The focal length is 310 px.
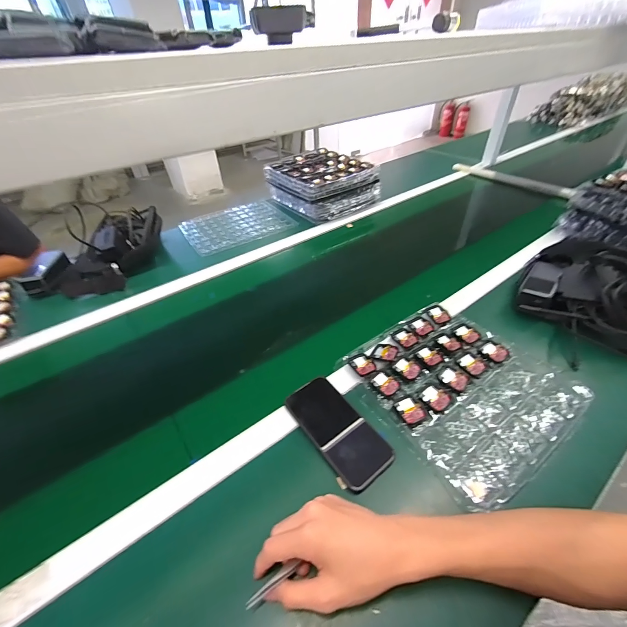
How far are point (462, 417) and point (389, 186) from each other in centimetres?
139.2

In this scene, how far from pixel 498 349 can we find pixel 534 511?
265mm

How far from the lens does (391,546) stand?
288mm

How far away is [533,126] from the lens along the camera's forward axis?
5.878ft

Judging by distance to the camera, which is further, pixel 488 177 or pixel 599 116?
pixel 599 116

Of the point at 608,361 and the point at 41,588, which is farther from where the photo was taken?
the point at 608,361

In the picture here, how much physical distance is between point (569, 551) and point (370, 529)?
0.188 metres

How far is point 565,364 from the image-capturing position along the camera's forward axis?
0.527 m

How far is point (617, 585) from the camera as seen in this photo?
0.279 metres

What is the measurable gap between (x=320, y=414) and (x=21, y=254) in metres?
1.070

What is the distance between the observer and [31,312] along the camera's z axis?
696mm

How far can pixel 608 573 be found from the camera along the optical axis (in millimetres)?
285

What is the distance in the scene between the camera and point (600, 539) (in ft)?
0.983

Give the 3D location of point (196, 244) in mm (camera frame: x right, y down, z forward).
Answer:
(-332, -194, 882)

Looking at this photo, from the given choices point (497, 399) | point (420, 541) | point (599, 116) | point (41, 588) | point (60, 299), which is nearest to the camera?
point (420, 541)

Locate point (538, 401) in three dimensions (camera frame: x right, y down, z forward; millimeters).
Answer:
(336, 131, 464)

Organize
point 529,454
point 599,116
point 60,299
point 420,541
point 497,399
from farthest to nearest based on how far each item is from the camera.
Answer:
point 599,116 > point 60,299 > point 497,399 > point 529,454 > point 420,541

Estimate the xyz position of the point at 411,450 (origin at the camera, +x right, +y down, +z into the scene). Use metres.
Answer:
(0.131, 0.184, 0.418)

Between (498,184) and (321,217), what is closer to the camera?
(321,217)

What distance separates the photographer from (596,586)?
0.922ft

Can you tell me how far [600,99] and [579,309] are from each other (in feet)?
6.827

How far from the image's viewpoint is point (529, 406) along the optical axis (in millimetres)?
463

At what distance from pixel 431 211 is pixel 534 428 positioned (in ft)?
3.857
